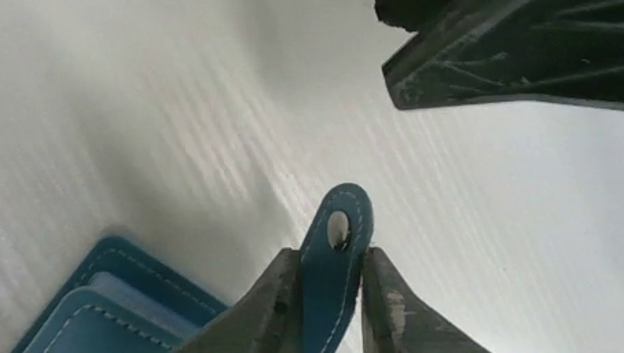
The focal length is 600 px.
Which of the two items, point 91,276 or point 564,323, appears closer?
point 91,276

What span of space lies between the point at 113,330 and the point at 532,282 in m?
0.144

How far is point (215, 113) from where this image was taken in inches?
6.61

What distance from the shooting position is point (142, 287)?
16.1cm

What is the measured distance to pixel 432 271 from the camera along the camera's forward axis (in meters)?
0.198

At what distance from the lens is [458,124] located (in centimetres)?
19.6

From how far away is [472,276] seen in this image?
0.668 ft

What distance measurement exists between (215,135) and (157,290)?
0.045 m

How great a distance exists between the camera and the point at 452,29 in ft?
0.349

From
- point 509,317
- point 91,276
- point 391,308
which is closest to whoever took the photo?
point 391,308

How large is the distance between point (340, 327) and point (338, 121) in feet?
0.216

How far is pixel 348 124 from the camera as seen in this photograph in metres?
0.182

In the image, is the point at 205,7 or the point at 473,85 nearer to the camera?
the point at 473,85

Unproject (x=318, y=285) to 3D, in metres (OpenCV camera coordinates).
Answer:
(0.002, 0.026, 0.141)

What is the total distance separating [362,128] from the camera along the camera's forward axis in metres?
0.184

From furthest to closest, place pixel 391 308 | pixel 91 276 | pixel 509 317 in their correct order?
pixel 509 317 > pixel 91 276 > pixel 391 308

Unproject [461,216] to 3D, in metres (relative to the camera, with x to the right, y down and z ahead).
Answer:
(0.051, 0.013, 0.199)

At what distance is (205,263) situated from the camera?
6.72 inches

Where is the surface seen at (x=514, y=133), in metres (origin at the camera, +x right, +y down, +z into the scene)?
(0.071, -0.015, 0.204)

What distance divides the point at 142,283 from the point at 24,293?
1.15 inches

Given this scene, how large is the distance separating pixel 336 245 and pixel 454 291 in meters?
0.077

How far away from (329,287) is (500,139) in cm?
9.6
